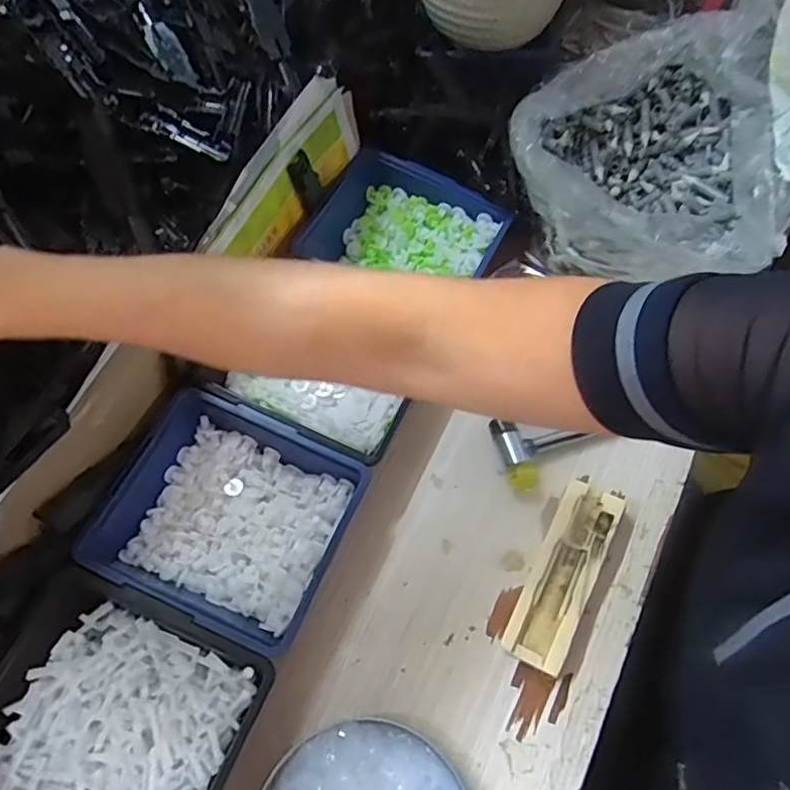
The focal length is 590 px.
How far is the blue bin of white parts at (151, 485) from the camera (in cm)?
45.0
